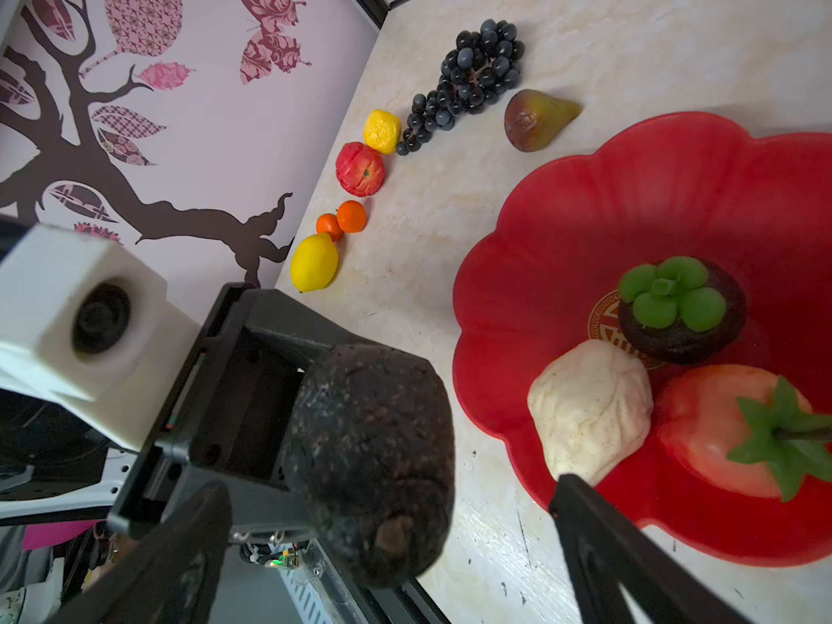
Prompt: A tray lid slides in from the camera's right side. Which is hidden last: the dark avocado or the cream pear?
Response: the dark avocado

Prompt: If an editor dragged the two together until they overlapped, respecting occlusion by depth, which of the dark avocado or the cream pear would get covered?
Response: the cream pear

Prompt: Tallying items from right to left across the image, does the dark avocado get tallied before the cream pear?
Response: no

